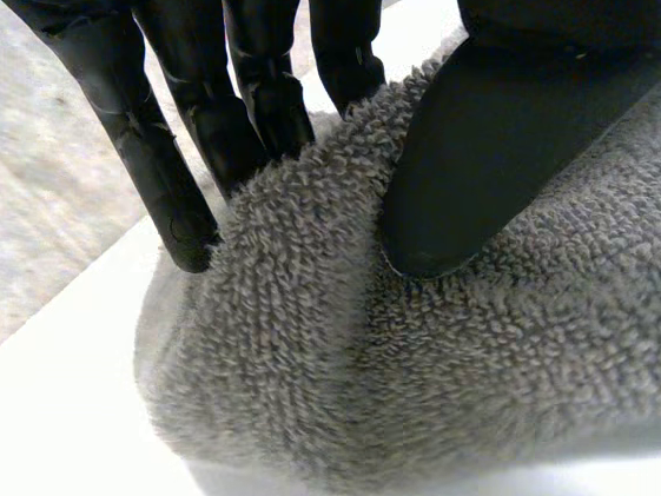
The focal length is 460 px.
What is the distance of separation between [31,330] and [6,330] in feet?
0.181

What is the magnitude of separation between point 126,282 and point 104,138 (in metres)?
0.218

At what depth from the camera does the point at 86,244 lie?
1.687 ft

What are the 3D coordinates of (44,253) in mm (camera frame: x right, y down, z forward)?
(-303, 6, 485)

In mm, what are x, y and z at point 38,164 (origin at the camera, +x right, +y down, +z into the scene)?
(-308, -88, 483)

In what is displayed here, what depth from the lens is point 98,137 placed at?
1.721 feet

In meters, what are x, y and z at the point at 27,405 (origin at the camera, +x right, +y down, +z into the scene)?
(-0.204, 0.106, 0.306)

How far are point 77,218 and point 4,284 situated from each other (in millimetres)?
98

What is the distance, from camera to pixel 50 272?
0.488 m

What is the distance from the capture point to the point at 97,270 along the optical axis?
1.580ft

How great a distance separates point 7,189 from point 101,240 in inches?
4.07

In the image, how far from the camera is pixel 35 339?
40.1 centimetres

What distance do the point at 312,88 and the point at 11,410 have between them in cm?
50.0

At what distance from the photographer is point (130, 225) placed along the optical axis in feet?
1.792

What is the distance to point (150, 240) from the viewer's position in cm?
46.9

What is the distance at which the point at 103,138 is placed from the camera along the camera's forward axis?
0.528m

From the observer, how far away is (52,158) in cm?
49.3
